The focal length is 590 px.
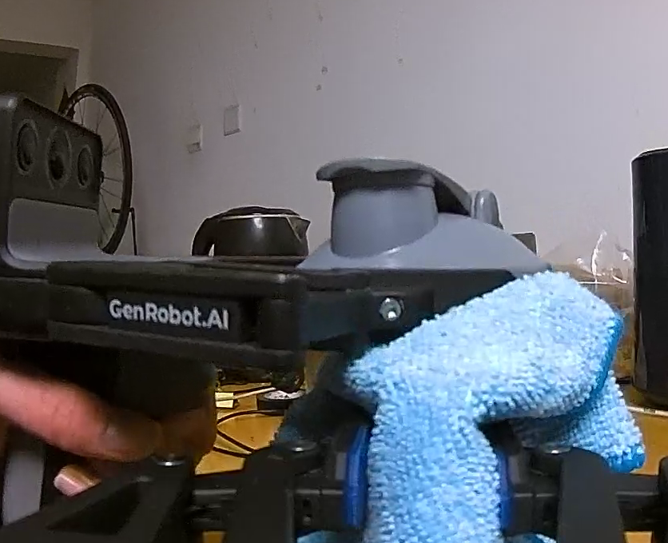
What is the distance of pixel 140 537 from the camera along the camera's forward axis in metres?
0.067

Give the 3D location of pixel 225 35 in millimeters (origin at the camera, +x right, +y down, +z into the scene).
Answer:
(-392, -806, 1911)

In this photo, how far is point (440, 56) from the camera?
129.9 cm

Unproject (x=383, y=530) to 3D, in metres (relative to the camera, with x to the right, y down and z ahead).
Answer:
(0.008, 0.046, 0.098)

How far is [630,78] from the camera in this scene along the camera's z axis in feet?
3.234

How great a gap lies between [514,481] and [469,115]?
1.246 metres

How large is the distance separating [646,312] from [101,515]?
0.653 meters

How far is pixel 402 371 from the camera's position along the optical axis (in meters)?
0.112

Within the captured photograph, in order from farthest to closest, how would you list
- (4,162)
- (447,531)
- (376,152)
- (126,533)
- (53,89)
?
(53,89) > (376,152) > (4,162) > (447,531) > (126,533)

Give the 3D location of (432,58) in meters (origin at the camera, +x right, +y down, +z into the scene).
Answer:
(0.221, -0.500, 1.314)

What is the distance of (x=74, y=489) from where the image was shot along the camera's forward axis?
187 mm

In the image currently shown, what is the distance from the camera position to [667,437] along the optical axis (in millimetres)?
481

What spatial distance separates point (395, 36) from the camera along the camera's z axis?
1388mm

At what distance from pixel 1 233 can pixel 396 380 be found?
0.420ft

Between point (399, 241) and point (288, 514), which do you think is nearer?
point (288, 514)

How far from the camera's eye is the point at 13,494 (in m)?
0.196

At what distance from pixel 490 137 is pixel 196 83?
122.6 cm

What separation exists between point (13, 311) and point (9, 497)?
0.293 ft

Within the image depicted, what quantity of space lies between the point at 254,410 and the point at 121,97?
2177mm

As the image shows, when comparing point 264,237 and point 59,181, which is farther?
point 264,237

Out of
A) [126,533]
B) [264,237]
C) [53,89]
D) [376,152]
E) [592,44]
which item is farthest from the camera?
[53,89]

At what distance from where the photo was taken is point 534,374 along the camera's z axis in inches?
4.25

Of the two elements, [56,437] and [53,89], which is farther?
[53,89]
